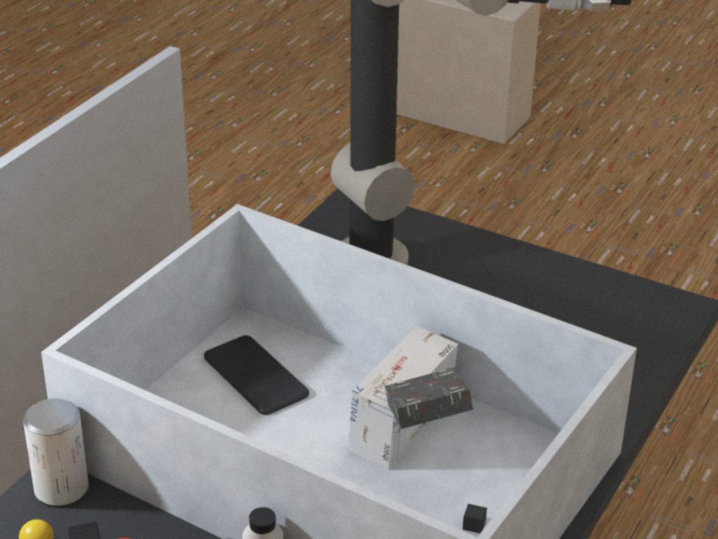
**Question:** Any idea how wide the box at (428, 398) is, in metres?
**Answer:** 0.09 meters

**Question:** the depth at the cube at (475, 518), in metres?
**Answer:** 1.74 meters

**Question:** Which of the phone at (256, 375) and the box at (428, 398) is at the front, depth-wise?
**Answer:** The box

